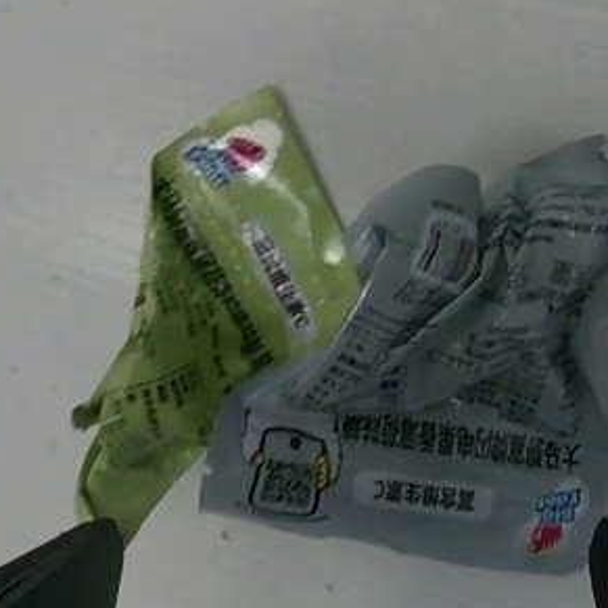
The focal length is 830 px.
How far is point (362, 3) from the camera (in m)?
0.17
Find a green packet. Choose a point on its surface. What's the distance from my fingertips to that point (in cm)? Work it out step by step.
Where the fingertips would meet: at (349, 525), depth: about 14.9 cm
Green packet: at (249, 283), depth: about 18.6 cm
Forward = object depth - fingertip depth = 18.6 - 14.9 = 3.7 cm
Right of the fingertips: about -2.3 cm
Down from the fingertips: about -5.0 cm
Distance = sqrt(forward^2 + right^2 + down^2) = sqrt(3.7^2 + (-2.3)^2 + (-5.0)^2) = 6.6 cm
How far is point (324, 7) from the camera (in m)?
0.17
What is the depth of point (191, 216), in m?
0.19
